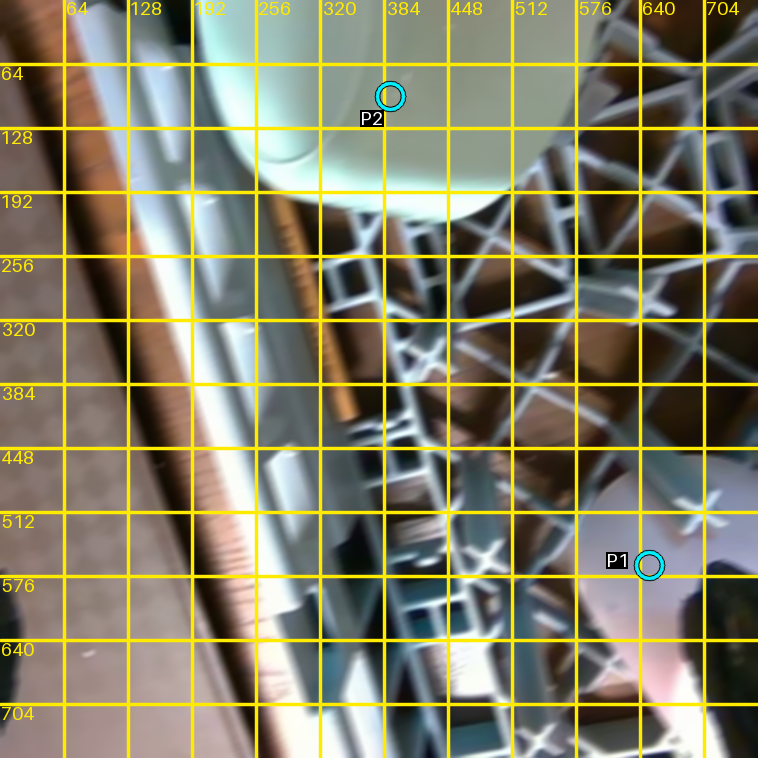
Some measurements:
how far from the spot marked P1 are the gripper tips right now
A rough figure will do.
129 millimeters
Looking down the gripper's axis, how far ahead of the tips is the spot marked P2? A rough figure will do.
86 millimeters
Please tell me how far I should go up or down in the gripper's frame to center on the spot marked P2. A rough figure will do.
up 65 millimeters
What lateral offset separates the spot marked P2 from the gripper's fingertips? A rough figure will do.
right 10 millimeters
